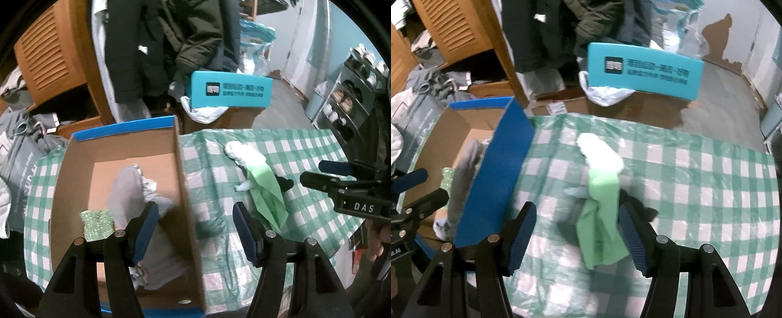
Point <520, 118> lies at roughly 285 mm from the camera.
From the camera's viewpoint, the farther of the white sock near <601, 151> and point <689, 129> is point <689, 129>.
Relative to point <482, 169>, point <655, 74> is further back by 207 mm.
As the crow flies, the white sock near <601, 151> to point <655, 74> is 319 mm.
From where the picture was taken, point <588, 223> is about 257 mm away.
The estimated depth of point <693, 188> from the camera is 272 mm.
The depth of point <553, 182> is 286 mm.
